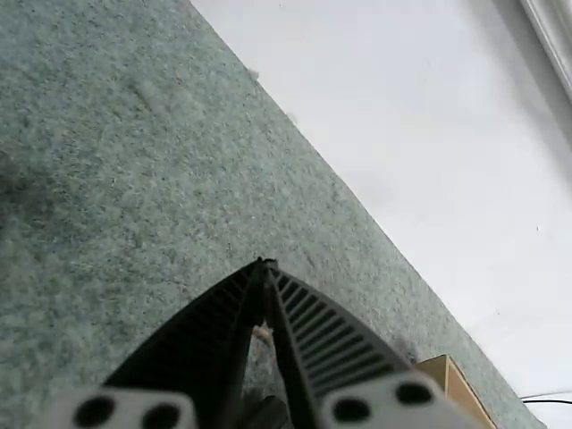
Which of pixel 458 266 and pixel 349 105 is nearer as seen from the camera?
pixel 349 105

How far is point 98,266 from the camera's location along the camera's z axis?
19.8 cm

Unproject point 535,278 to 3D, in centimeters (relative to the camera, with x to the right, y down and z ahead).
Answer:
(32.8, 8.2, 52.8)

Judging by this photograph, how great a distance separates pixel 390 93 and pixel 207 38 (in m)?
0.192

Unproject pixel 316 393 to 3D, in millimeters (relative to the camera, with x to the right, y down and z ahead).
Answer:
(7, 36, 82)

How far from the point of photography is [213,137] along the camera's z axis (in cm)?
32.2

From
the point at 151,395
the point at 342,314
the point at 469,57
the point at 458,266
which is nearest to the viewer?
the point at 151,395

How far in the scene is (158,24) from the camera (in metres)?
0.334

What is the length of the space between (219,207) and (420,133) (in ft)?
0.865

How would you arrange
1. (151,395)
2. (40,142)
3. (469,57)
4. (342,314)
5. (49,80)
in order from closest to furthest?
(151,395), (342,314), (40,142), (49,80), (469,57)

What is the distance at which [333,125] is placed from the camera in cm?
45.6

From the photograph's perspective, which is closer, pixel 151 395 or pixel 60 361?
pixel 151 395

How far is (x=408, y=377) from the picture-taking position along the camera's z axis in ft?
0.266

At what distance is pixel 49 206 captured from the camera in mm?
193

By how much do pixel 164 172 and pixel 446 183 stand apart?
1.115 ft

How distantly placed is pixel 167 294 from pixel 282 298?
0.411 feet

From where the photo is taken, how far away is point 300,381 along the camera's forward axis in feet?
0.287

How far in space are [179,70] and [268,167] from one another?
0.360 feet

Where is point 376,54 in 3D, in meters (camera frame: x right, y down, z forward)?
(0.092, -0.161, 0.405)

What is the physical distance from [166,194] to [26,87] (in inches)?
3.63

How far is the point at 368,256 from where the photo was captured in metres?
0.448

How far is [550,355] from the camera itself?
60.3 centimetres

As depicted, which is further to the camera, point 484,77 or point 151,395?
point 484,77
